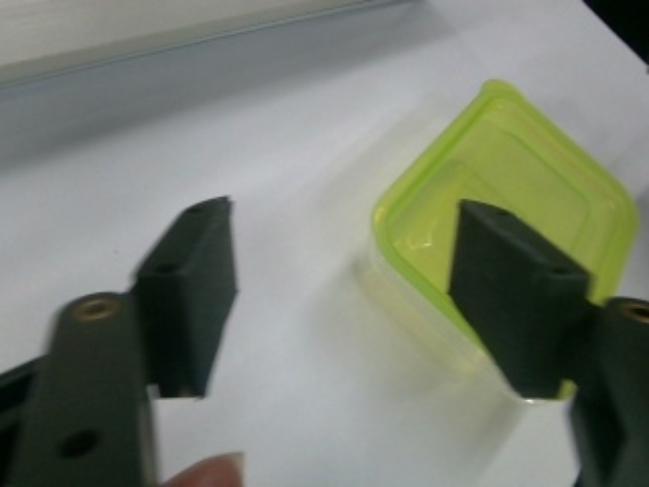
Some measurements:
How far does the camera sit from the container at column 536, row 181 (mm)? Number only. -> 297
How far does the camera sit from the surface at column 71, row 319 (mm)? Number only. -> 73
How far does the camera sit from the surface at column 613, row 120 (mm)? Number only. -> 375
How far does the camera sit from the surface at column 47, row 262 (mm)? Number only. -> 171
How far does the camera sit from the surface at column 114, row 252 (mm)? Number only. -> 182
How far does the camera sit from the surface at column 175, row 70 (mm)? Number only. -> 235
What distance separates the surface at column 325, row 285 from the camera (mm)? Number only. -> 211
How far back from the lens is the surface at column 572, row 67 (mm)? Number only. -> 391
